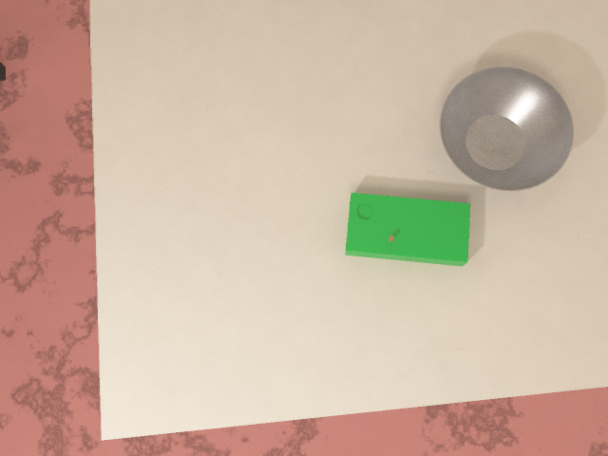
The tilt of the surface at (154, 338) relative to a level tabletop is 0°.
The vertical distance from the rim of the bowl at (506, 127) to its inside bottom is 0.051 m.
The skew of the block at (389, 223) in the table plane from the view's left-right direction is 6°.
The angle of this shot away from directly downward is 14°.
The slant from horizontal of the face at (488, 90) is 48°.
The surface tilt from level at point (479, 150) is 0°.
